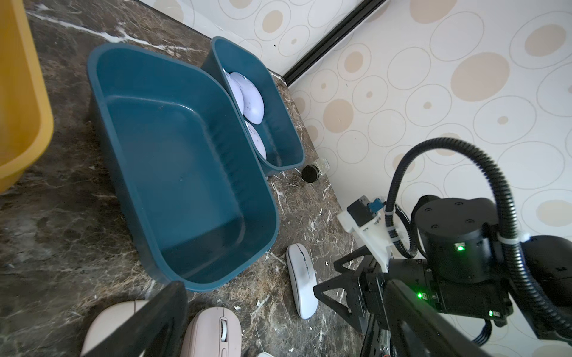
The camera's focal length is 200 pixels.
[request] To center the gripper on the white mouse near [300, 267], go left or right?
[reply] From what I can see, right.
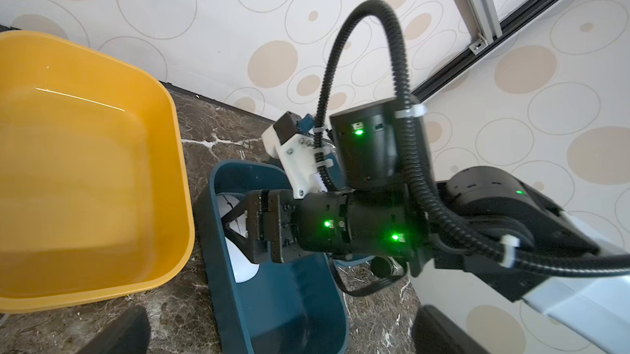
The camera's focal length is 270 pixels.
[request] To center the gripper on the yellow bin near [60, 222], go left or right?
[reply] From what I can see, left.
